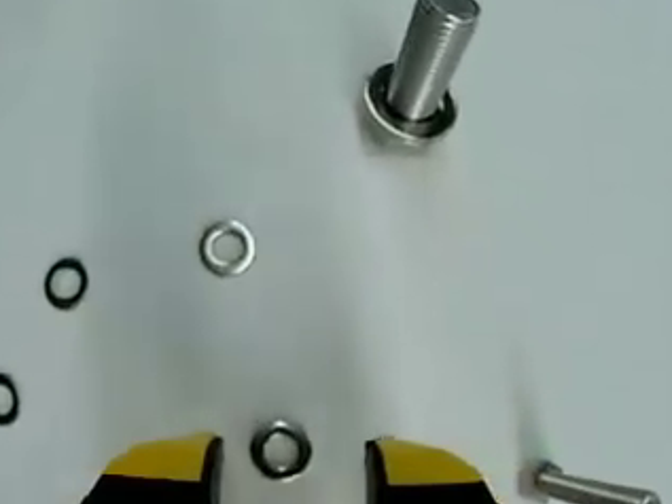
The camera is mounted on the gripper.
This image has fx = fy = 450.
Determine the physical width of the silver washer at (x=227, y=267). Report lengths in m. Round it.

0.02

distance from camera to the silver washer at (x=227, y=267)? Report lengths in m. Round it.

0.15

